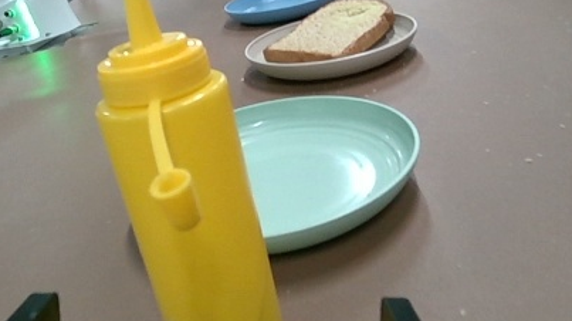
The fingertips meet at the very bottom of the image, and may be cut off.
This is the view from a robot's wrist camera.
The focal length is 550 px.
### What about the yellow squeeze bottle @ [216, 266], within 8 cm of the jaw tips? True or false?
True

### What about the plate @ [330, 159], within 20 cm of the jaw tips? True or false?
False

